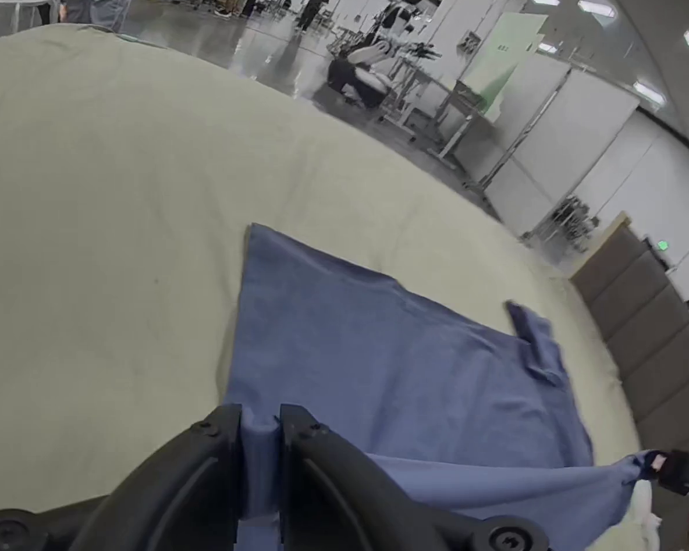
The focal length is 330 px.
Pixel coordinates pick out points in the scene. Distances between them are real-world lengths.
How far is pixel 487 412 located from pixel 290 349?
0.841 feet

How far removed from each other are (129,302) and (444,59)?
6.281 meters

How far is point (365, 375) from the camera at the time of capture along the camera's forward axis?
0.918 feet

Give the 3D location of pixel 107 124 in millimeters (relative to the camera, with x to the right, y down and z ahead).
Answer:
(-286, -194, 310)

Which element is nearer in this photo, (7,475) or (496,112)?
(7,475)

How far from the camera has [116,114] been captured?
333mm

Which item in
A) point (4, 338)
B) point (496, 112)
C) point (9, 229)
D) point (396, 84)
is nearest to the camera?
point (4, 338)

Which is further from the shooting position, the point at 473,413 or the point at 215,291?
the point at 473,413

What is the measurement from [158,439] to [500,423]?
14.30 inches

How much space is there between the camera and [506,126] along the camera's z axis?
3.277m

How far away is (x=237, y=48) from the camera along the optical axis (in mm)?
3111

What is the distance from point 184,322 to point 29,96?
0.421 metres

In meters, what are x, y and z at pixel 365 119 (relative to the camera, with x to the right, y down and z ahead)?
(0.269, -1.575, 3.157)

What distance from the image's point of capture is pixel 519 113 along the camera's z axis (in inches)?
123.04

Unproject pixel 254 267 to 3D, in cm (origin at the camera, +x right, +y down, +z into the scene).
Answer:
(-8.1, -0.7, 28.9)

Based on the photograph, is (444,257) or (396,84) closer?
(444,257)

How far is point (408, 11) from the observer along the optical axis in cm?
283.8

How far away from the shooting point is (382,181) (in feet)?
2.107

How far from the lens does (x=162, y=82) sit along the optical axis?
468mm

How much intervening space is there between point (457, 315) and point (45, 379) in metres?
0.455

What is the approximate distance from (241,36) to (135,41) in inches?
167.73

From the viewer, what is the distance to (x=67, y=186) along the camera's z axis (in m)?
0.222

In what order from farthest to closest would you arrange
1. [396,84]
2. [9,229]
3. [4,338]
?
[396,84] → [9,229] → [4,338]
